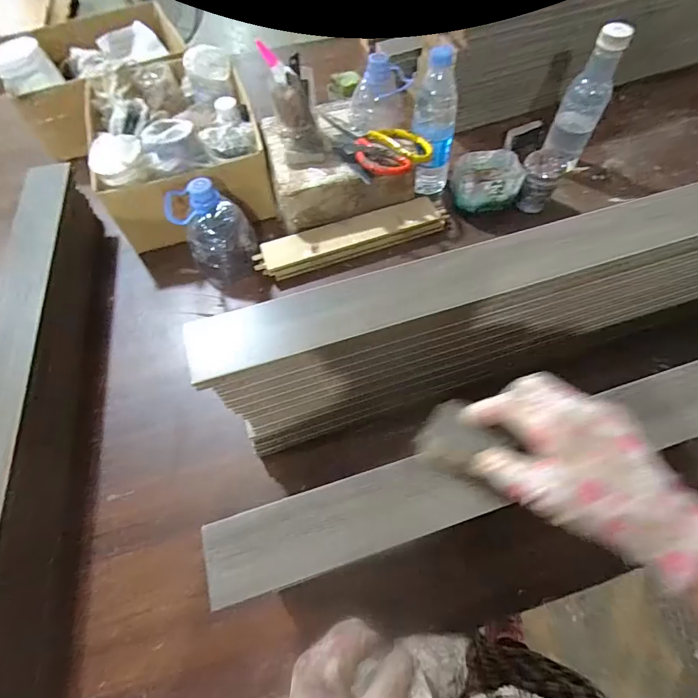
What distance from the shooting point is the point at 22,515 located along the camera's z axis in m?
0.40

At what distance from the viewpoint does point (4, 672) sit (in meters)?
0.34

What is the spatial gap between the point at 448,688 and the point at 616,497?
0.696 feet

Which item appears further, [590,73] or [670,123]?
[670,123]

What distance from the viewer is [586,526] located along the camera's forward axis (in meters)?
0.24

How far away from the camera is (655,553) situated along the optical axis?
22.1 cm

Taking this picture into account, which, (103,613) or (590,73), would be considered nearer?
(103,613)

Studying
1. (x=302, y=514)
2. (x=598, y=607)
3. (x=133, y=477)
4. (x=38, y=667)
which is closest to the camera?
(x=302, y=514)

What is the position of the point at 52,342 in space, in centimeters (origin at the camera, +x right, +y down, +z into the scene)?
(-36.2, -0.8, 48.7)

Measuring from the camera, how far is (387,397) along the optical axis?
45.7 cm

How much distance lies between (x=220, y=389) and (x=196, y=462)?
189 mm

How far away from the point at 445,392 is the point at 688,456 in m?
0.29

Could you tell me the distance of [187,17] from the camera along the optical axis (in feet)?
4.08

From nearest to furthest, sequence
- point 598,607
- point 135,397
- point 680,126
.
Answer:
point 135,397 < point 680,126 < point 598,607

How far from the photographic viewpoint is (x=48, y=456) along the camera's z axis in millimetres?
453

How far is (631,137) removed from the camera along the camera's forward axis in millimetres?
794

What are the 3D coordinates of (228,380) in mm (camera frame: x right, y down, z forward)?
(-104, 27, 344)

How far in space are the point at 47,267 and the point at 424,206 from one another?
1.773 ft

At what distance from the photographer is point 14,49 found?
650mm

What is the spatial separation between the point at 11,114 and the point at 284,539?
2.852 ft

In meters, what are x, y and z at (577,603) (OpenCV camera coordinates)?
(0.609, 0.677, 1.063)

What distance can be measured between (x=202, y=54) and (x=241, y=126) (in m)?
0.18
